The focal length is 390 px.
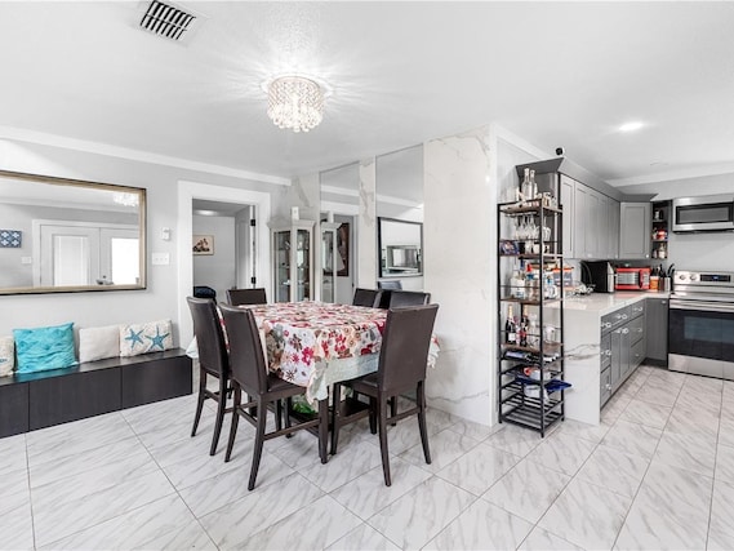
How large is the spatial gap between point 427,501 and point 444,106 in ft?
7.82

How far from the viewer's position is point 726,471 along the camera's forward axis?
232 centimetres

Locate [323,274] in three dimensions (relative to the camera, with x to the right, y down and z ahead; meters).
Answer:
(-0.51, -0.02, 4.52)

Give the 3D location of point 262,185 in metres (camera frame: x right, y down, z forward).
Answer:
(-1.24, -1.07, 4.65)

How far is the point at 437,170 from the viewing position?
329cm

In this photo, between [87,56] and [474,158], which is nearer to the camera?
[87,56]

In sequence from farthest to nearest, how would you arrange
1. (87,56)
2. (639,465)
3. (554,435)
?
(554,435)
(639,465)
(87,56)

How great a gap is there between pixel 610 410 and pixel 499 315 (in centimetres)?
127

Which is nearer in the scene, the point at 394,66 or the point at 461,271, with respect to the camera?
the point at 394,66

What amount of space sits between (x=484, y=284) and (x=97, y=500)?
8.92 feet

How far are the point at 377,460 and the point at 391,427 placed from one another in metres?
0.51

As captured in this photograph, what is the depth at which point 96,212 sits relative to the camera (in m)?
3.50

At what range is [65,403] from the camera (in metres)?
2.94

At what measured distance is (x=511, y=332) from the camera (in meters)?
3.02

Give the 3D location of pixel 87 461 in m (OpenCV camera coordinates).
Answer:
(-1.73, 1.14, 2.40)

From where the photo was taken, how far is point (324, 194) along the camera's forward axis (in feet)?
14.6

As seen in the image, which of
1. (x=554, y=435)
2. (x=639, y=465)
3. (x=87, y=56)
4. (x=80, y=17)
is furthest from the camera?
(x=554, y=435)

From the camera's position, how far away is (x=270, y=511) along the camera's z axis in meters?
1.93

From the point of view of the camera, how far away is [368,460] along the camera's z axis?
2.44 m

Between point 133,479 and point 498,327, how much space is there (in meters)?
2.59

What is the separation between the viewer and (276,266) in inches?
186

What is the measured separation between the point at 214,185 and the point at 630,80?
3.72m

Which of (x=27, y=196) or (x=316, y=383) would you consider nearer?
(x=316, y=383)
